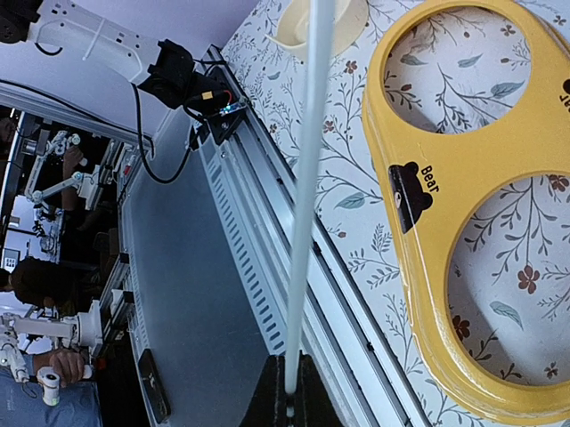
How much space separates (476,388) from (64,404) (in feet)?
3.284

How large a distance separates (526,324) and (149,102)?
0.780 meters

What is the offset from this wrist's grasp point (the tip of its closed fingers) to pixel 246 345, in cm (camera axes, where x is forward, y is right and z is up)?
(24.5, -5.0, -10.8)

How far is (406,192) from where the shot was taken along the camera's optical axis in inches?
7.89

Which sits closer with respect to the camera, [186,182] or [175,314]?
[175,314]

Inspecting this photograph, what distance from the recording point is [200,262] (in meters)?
0.440

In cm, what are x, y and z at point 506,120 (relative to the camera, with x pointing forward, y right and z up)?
(15.5, 14.2, 5.9)

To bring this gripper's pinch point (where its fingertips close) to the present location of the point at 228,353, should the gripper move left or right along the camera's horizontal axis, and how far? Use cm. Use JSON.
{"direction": "left", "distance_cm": 7.6}

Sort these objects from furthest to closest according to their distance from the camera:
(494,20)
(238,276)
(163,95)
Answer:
(163,95) → (238,276) → (494,20)

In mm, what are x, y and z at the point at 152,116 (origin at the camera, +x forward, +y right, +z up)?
(680, -333, 238)

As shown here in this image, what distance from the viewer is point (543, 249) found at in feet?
0.514

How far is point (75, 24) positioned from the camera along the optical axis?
0.273m

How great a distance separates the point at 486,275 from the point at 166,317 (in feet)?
1.628

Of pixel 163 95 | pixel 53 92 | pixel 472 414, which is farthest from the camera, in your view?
pixel 53 92

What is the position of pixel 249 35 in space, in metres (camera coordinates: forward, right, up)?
(0.499, -0.069, 0.330)

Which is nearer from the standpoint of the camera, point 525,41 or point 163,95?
point 525,41

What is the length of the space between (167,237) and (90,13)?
40.8cm

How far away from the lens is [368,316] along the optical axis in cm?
24.4

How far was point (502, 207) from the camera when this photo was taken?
0.184 meters

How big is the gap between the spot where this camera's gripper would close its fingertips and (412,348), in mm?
163

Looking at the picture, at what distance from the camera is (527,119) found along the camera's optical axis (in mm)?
144

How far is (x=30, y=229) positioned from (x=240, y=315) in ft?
12.550

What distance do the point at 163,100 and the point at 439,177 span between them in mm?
413

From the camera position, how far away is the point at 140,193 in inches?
28.10

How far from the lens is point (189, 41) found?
1.940 feet

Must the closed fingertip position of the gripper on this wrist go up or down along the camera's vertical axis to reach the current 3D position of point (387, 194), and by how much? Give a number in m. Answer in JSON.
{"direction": "up", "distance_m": 0.067}
